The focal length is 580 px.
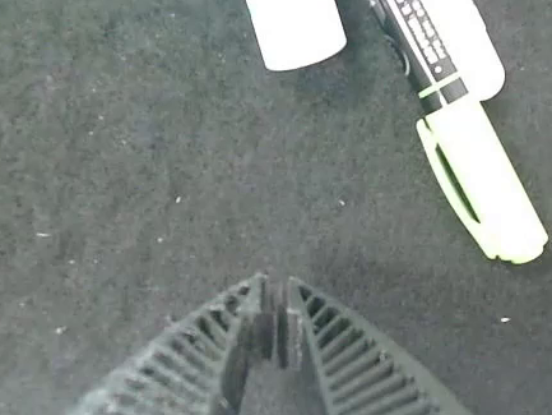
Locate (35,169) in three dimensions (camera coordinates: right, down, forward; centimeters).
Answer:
(-6.1, -1.0, 15.1)

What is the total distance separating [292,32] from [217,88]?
2.6 cm

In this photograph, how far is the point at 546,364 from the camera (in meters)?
0.135

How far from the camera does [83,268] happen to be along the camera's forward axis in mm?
148

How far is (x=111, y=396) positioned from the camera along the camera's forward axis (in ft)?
0.306

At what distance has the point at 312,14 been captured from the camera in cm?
13.3

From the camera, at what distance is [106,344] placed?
0.477 feet

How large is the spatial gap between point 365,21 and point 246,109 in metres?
0.037

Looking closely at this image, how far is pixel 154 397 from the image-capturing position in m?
0.093

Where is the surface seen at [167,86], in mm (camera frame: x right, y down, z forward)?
(-28, -31, 149)

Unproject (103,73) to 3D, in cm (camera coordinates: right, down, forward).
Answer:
(-4.4, -3.4, 15.1)

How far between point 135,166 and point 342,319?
0.068 m

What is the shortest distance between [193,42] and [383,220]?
2.61 inches

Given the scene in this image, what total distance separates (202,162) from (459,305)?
0.073 meters

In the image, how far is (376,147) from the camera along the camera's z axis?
0.467ft

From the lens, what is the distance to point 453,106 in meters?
0.129

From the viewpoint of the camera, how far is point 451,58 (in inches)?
5.05
